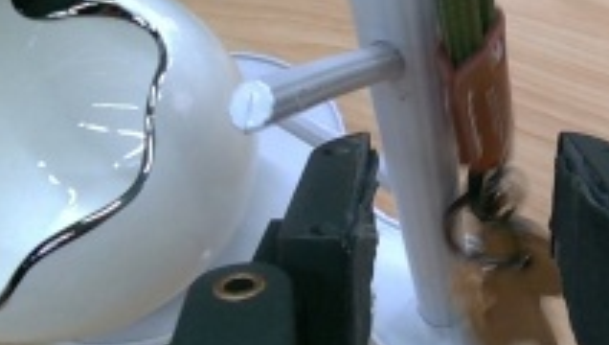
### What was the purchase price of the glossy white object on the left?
The photograph cannot show its price.

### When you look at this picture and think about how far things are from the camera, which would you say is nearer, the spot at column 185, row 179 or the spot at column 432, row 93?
the spot at column 432, row 93

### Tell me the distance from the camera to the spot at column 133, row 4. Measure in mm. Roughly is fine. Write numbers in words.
two hundred seven millimetres

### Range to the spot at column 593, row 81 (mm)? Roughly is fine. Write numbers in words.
two hundred eighty-two millimetres

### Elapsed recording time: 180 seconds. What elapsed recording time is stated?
180 seconds

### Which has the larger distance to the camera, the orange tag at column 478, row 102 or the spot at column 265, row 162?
the spot at column 265, row 162

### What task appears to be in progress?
The gripper appears to be handling a strap with a metal ring beside a metal stand, either hanging it or removing it.

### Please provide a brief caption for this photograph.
Gripper near a hanging strap and metal stand

